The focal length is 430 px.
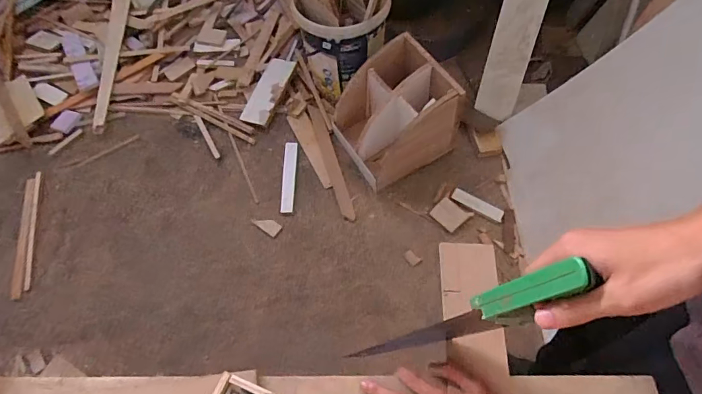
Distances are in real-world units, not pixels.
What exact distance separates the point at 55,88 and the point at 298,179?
1005 millimetres

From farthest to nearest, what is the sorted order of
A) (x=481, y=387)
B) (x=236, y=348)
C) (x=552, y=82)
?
(x=552, y=82) → (x=236, y=348) → (x=481, y=387)

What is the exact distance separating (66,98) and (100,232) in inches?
21.91

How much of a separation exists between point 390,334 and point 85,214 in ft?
3.579

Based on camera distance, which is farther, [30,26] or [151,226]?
[30,26]

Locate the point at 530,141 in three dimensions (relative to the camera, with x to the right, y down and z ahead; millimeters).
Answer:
(602, -186, 1430)

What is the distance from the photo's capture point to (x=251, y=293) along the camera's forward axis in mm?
1305

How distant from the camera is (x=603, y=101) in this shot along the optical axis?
1332mm

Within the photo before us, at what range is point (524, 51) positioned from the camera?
1.397 meters

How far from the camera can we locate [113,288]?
135.2 cm

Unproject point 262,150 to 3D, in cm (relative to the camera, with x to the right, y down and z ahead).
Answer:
(-31.7, -16.5, 153.6)

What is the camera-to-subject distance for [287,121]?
155.3 centimetres

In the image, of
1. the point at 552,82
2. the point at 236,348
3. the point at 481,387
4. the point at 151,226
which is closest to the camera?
the point at 481,387

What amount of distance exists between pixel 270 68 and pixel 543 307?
1.443 metres

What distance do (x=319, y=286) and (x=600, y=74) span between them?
1074 mm

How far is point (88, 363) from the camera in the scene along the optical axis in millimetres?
1248

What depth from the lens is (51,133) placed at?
60.72 inches

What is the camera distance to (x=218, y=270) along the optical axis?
54.42 inches

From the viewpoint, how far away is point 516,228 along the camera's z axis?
136.3 cm

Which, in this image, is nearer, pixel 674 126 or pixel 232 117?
pixel 674 126

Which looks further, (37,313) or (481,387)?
(37,313)

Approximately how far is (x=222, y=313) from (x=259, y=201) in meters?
0.376

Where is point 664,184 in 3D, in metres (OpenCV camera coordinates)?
(0.963, -0.038, 1.304)
